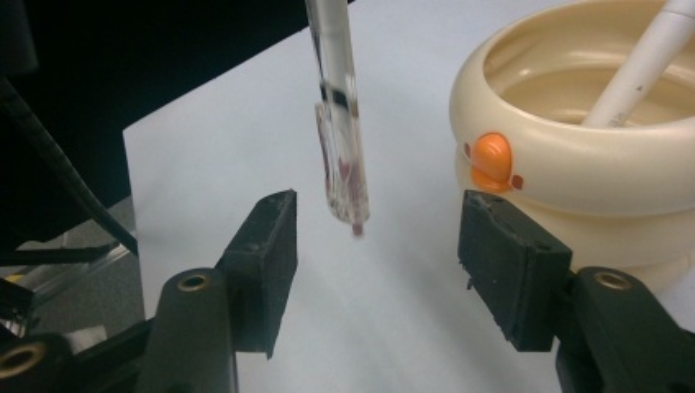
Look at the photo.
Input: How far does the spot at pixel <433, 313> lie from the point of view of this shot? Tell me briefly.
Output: The depth of the spot at pixel <433, 313> is 0.179 m.
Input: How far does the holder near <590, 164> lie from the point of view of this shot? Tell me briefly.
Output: The depth of the holder near <590, 164> is 0.098 m.
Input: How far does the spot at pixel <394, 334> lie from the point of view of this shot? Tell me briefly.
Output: The depth of the spot at pixel <394, 334> is 0.178 m.
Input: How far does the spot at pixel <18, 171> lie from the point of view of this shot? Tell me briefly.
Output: The depth of the spot at pixel <18, 171> is 1.005 m.
